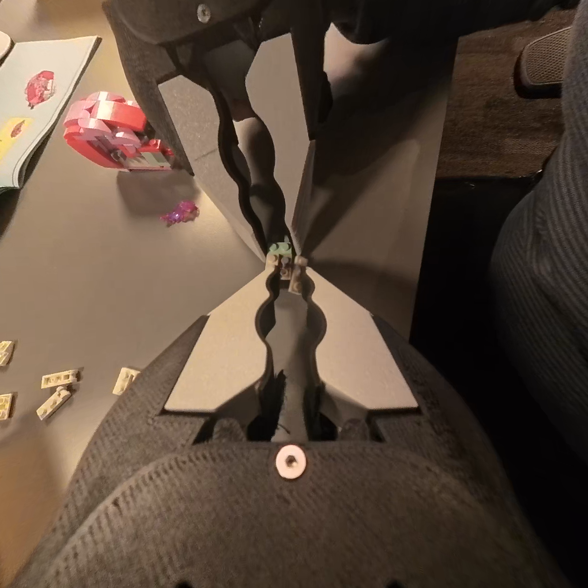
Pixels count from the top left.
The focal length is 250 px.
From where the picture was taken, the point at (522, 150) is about 87.3cm away.
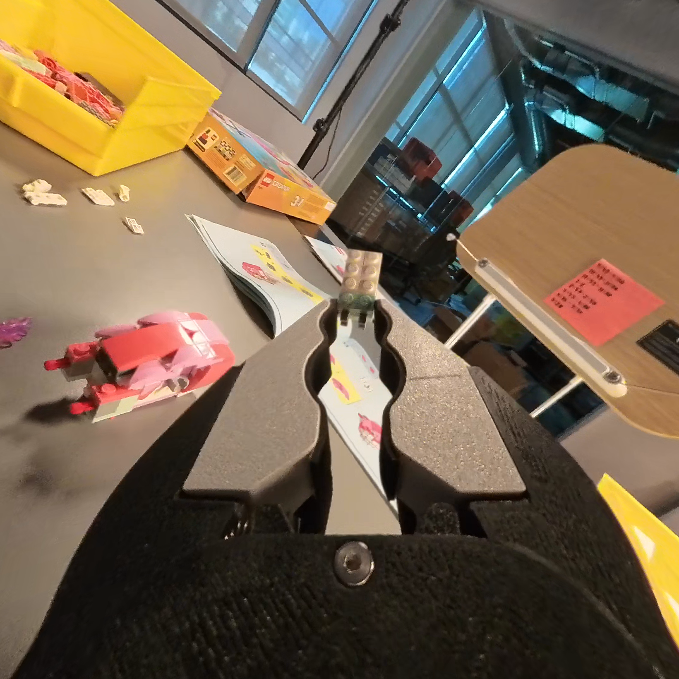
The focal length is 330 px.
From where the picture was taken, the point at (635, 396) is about 30.9cm away.
